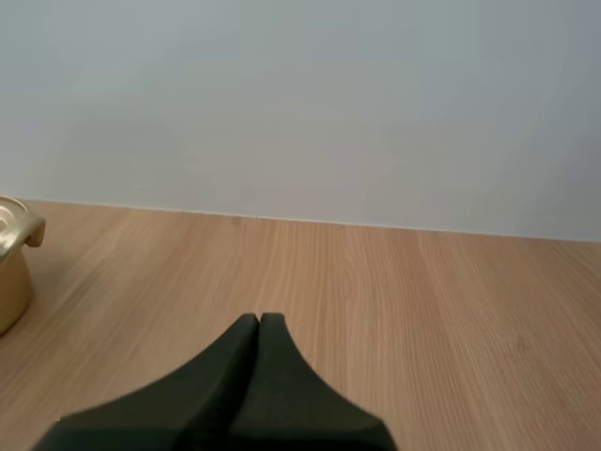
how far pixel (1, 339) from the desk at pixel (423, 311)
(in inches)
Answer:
My estimate is 13.3 in.
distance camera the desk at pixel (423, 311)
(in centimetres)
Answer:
31.8 cm or so.
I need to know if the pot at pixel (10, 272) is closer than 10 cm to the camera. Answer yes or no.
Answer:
no
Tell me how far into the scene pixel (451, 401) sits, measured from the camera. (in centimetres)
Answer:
The depth is 24.5 cm.
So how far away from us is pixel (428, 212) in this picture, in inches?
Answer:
Around 16.5 in.
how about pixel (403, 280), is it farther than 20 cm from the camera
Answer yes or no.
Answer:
yes
